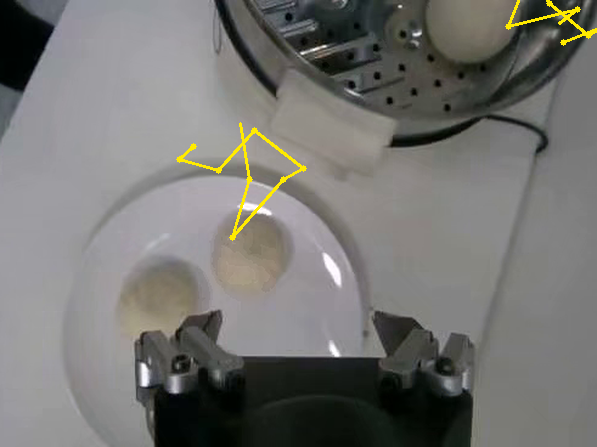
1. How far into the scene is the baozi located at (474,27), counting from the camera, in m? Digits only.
0.326
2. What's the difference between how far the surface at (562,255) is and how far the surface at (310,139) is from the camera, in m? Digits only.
0.247
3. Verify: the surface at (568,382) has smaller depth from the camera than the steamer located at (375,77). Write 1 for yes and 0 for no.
0
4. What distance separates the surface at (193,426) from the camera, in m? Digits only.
0.125
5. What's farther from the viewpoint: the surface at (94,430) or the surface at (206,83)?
surface at (206,83)
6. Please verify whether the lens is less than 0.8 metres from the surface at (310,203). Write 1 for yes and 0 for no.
1
